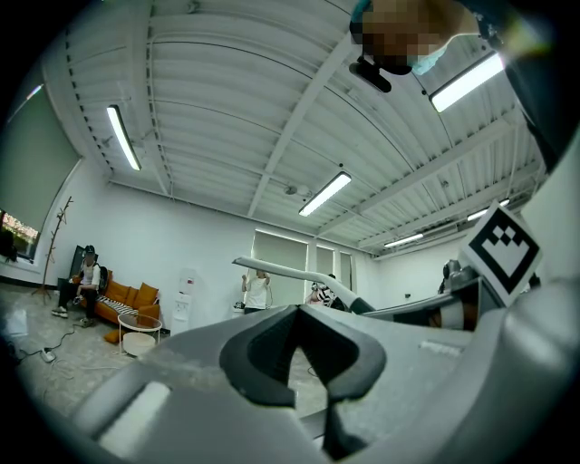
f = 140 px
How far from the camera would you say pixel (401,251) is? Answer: 3.7 m
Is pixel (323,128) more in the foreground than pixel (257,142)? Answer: yes
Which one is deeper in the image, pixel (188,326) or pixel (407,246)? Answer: pixel (407,246)
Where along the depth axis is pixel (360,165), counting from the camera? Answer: 1.6 m
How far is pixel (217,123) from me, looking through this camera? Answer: 1.2 m
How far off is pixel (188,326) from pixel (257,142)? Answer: 2.8 m
